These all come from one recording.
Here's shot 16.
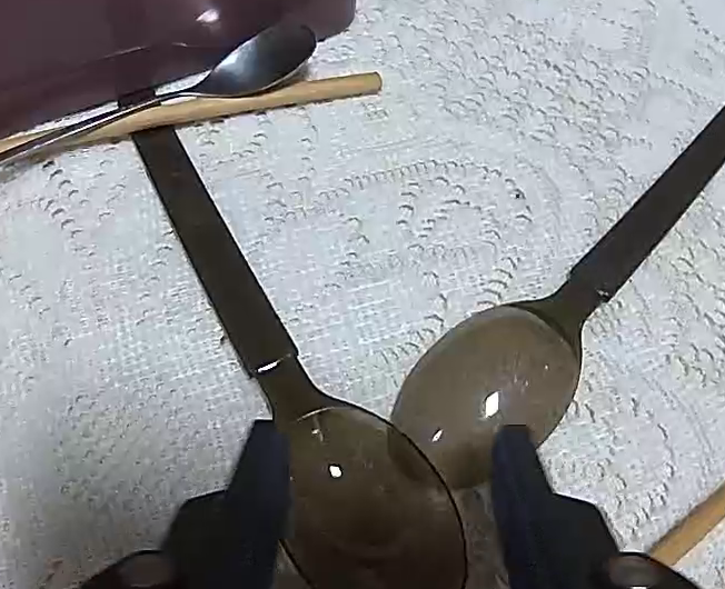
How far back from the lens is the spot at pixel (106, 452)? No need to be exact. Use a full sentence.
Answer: Measured from the camera, the spot at pixel (106, 452) is 5 inches away.
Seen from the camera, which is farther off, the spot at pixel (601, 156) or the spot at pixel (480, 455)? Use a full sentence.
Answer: Of the spot at pixel (601, 156) and the spot at pixel (480, 455), the more distant from the viewpoint is the spot at pixel (601, 156).
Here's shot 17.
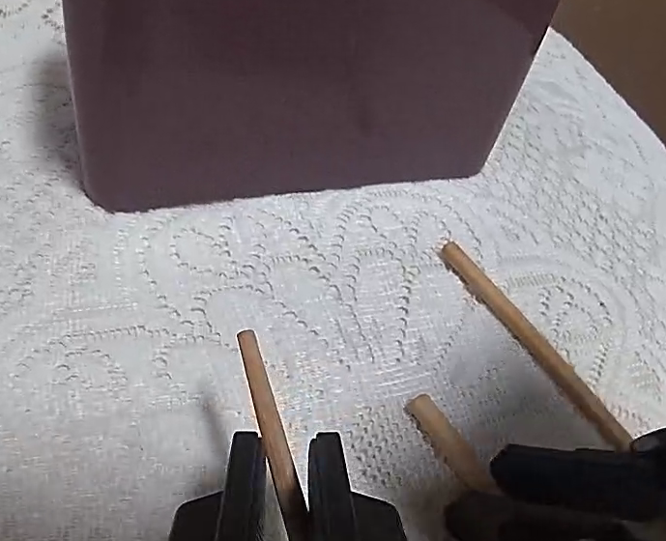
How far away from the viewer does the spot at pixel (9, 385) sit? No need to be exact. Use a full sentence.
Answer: The scene depth at the spot at pixel (9, 385) is 6 inches.
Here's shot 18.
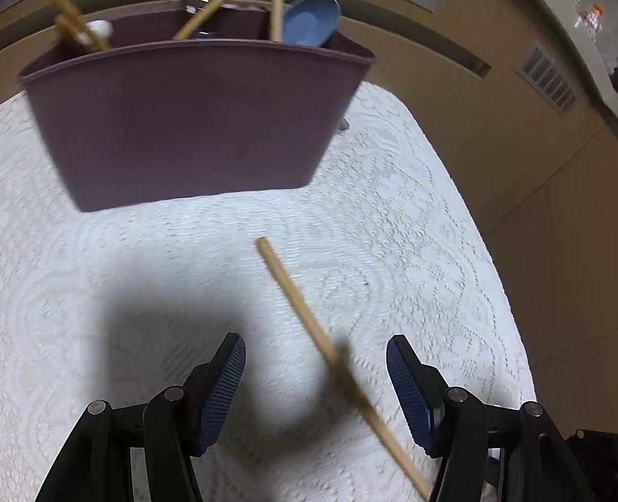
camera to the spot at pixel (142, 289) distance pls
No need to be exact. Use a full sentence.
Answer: The image puts the spot at pixel (142, 289) at a depth of 5 inches.
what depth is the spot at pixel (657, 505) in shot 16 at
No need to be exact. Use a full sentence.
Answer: The spot at pixel (657, 505) in shot 16 lies at roughly 5 inches from the camera.
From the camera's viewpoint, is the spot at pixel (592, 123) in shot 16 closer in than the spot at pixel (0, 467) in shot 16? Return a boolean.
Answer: false
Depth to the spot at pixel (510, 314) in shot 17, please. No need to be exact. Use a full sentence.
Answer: The camera sees the spot at pixel (510, 314) in shot 17 at a depth of 8 inches.
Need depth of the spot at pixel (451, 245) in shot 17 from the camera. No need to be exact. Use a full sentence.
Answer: Seen from the camera, the spot at pixel (451, 245) in shot 17 lies at a depth of 9 inches.
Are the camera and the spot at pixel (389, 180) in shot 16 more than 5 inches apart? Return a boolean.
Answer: true
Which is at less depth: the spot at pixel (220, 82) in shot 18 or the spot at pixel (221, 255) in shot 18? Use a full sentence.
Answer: Of the spot at pixel (220, 82) in shot 18 and the spot at pixel (221, 255) in shot 18, nearest the camera position is the spot at pixel (220, 82) in shot 18.
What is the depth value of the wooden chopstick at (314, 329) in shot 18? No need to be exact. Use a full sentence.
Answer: The distance between the camera and the wooden chopstick at (314, 329) in shot 18 comes out to 6 inches.
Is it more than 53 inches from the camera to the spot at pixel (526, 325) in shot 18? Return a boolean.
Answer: false
